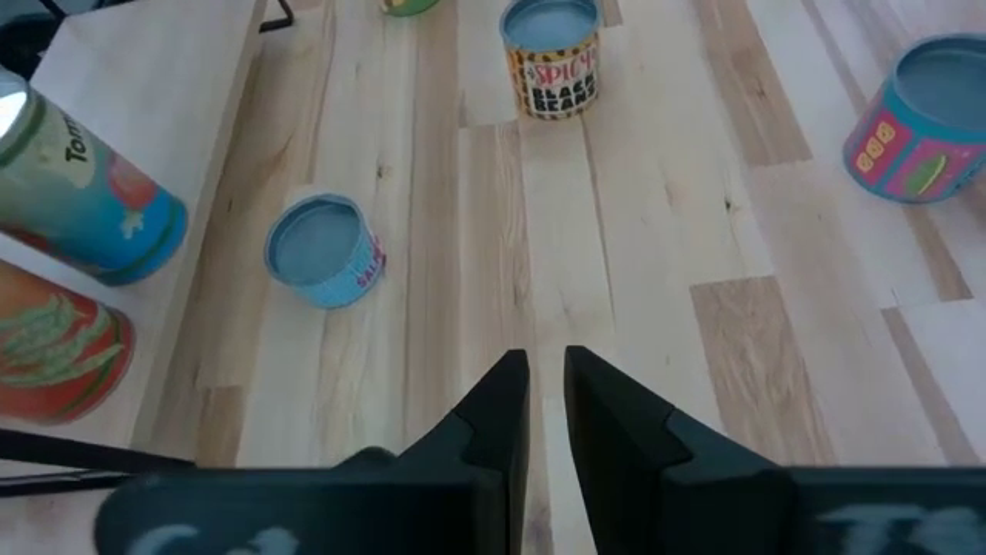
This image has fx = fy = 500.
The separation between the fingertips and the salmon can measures 23.3 cm.
